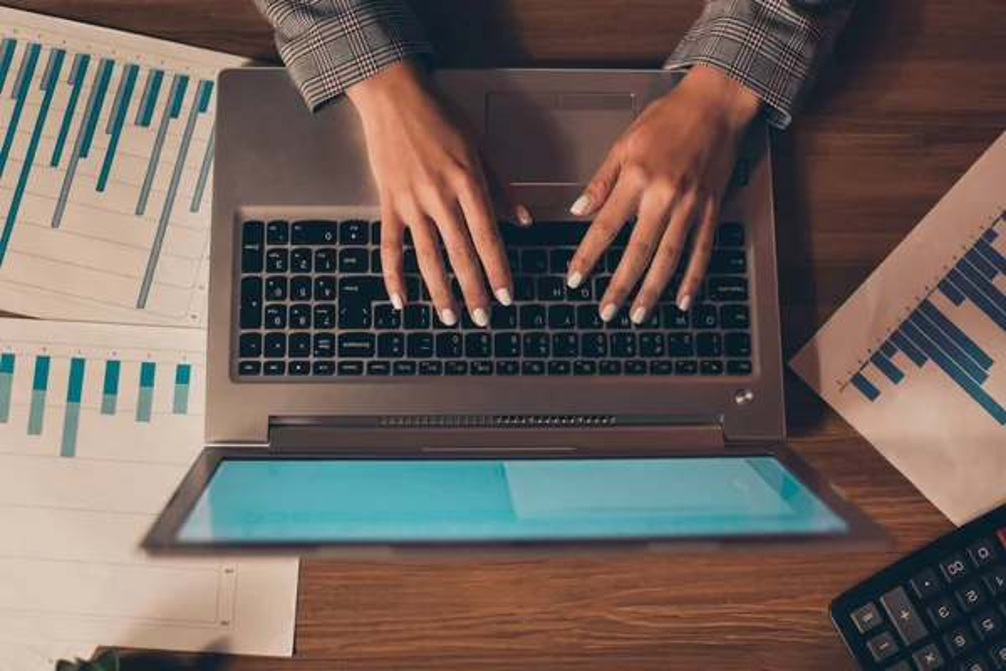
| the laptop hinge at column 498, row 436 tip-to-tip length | 28.5cm. |
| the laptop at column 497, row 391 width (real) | 30.9cm. |
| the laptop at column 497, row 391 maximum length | 45.2cm. |
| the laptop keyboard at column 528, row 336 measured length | 32.4cm. |
